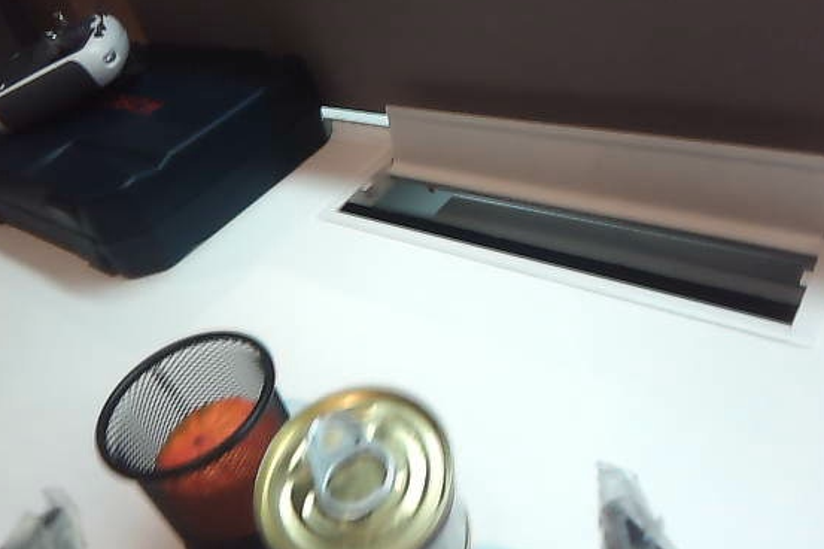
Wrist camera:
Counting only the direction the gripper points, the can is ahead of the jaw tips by 2.1in.
